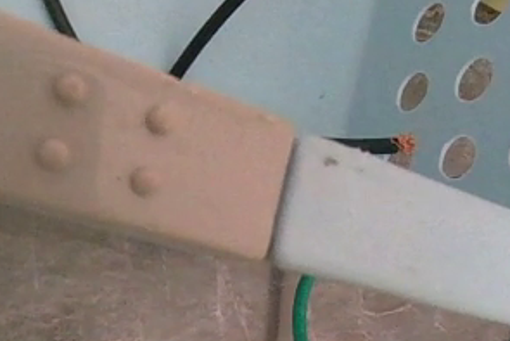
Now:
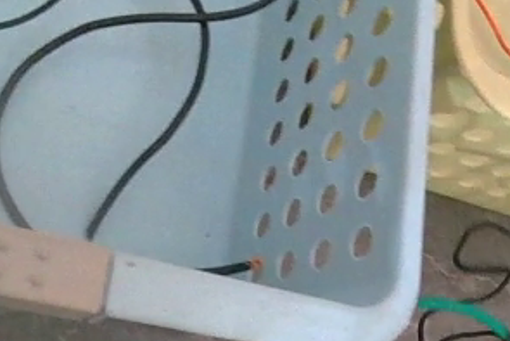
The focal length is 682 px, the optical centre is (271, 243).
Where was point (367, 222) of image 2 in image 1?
out of view
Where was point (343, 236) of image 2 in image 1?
out of view
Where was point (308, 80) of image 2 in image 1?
out of view
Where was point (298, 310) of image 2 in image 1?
out of view
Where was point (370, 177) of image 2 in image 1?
out of view
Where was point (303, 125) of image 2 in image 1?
out of view
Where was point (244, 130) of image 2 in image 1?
out of view
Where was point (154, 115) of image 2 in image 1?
out of view
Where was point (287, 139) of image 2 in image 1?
out of view
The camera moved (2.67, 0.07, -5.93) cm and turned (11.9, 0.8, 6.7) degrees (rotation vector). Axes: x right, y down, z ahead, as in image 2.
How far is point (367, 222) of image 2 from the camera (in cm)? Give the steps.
In image 1: out of view, so can't triangulate
Estimated depth: about 15.6 cm
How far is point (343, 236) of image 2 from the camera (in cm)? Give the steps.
In image 1: out of view, so can't triangulate
Estimated depth: about 16.3 cm
